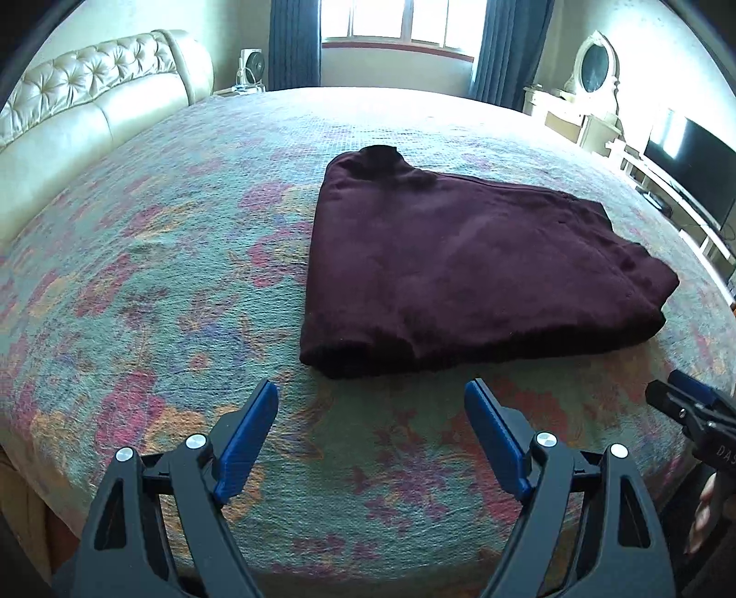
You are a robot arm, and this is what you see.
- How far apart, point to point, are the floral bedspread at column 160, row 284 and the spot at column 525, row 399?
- approx 26.7 cm
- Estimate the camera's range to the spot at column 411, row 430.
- The depth is 12.4 cm.
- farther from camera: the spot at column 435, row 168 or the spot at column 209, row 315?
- Looks like the spot at column 435, row 168.
